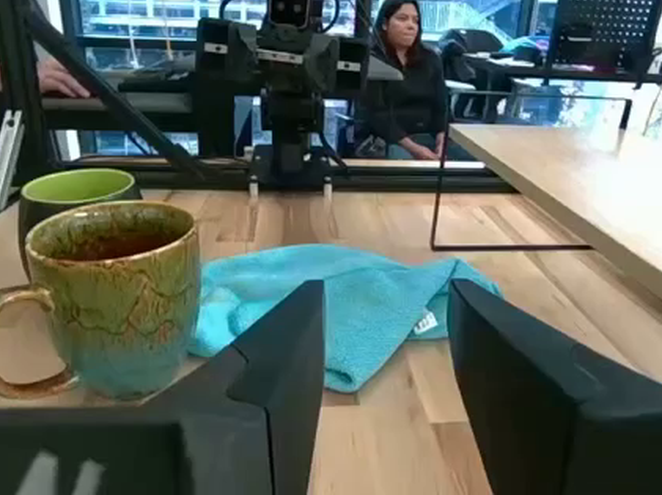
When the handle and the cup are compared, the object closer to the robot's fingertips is the cup.
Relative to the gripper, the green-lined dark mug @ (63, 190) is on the left.
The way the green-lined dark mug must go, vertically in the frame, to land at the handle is down.
